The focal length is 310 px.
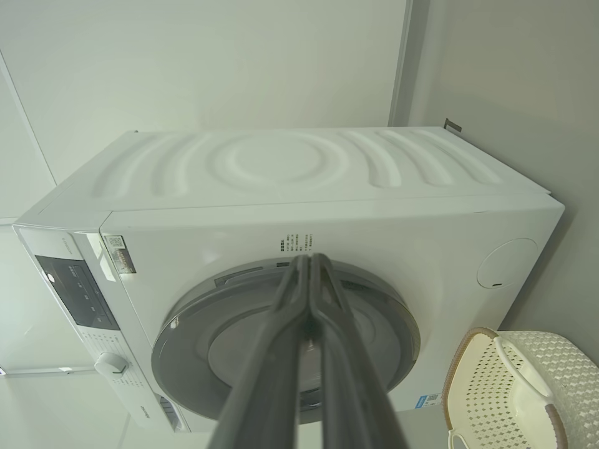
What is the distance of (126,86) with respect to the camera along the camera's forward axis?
870 mm

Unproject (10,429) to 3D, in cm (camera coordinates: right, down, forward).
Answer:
(-109.2, 77.3, 114.0)

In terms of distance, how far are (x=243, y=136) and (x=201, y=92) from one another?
0.348 metres

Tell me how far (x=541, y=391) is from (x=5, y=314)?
166.3cm

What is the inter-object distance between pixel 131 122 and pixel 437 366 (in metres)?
1.029

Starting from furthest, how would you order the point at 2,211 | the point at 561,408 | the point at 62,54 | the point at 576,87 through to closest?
the point at 2,211
the point at 62,54
the point at 576,87
the point at 561,408

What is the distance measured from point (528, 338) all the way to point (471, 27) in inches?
26.61

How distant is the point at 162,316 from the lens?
0.480m

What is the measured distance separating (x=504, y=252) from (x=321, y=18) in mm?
745

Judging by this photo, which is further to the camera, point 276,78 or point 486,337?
point 276,78

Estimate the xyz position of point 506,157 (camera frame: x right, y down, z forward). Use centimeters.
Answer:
(41.2, -13.4, 59.3)

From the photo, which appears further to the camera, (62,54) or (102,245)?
(62,54)

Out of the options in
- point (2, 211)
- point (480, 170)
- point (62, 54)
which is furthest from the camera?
point (2, 211)

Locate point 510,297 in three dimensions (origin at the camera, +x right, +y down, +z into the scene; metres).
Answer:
(0.387, 0.134, 0.544)

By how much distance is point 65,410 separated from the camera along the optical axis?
3.963 feet

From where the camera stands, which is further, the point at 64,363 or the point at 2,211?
the point at 64,363

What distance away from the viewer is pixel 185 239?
16.19 inches

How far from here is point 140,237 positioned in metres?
0.400

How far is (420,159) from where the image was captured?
23.02 inches

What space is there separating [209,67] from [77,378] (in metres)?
1.364

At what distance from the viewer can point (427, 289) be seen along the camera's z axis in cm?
51.0

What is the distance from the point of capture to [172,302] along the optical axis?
1.529ft

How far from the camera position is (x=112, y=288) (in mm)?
441
